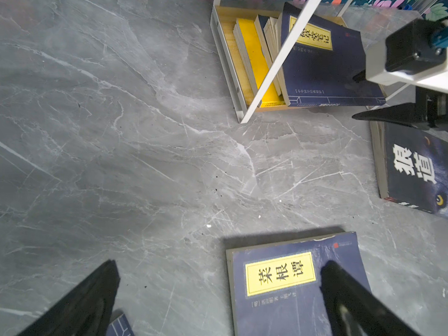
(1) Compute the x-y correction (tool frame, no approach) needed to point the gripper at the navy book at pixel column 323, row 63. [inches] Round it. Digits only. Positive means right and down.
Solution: +6, -2
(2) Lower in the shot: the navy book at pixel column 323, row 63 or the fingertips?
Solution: the fingertips
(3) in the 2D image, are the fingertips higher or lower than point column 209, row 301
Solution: higher
